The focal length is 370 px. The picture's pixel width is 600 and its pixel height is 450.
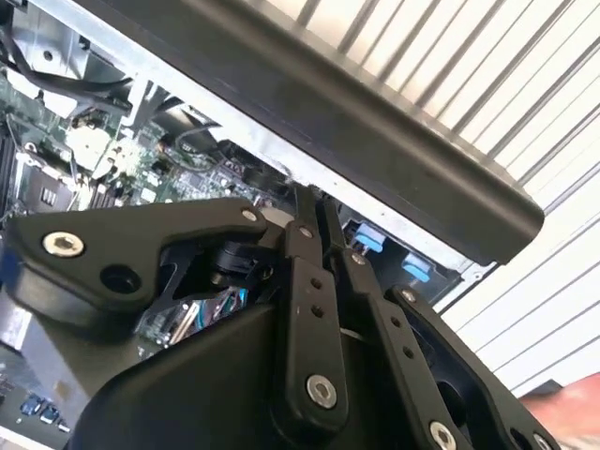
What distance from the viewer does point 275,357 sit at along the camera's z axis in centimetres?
7.6

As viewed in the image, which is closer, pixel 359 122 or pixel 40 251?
pixel 40 251

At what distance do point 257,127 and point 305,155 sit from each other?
0.085 feet

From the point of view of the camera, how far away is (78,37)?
235mm

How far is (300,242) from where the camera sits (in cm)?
11.7

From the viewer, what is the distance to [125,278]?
7.2 centimetres

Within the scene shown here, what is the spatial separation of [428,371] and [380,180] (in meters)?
0.108

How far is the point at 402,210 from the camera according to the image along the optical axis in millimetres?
181

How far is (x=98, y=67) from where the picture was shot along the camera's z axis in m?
0.249

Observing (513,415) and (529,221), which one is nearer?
(513,415)

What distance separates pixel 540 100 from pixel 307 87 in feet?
0.769

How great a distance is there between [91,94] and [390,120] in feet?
0.579

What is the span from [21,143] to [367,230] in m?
0.372

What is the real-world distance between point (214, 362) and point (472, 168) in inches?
5.98

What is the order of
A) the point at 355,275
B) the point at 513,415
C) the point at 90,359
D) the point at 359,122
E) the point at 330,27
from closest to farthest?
the point at 90,359
the point at 513,415
the point at 355,275
the point at 359,122
the point at 330,27

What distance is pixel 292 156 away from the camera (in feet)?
0.580

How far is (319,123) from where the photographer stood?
16.7 cm

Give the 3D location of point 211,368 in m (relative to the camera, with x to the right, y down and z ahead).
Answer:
(-0.016, 0.027, 0.067)

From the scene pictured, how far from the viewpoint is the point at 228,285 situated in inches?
4.26

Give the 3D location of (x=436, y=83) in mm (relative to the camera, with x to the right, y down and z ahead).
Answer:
(112, -113, 300)

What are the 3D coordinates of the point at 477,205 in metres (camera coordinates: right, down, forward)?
(0.085, -0.008, 0.175)

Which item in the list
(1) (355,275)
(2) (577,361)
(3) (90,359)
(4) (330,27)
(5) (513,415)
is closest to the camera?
(3) (90,359)

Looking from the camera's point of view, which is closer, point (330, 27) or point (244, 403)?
point (244, 403)
